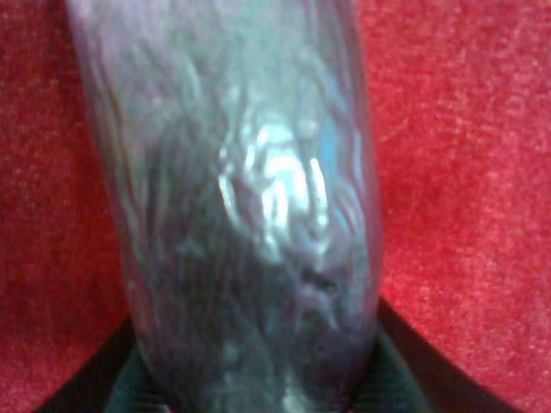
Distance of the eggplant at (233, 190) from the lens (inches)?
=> 2.9 inches
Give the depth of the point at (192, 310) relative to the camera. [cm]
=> 8.1 centimeters
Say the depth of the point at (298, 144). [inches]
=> 3.0 inches
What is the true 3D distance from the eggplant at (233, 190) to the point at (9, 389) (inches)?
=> 3.4 inches
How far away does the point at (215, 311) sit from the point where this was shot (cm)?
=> 8.0 centimeters
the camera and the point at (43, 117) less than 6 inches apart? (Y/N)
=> Y
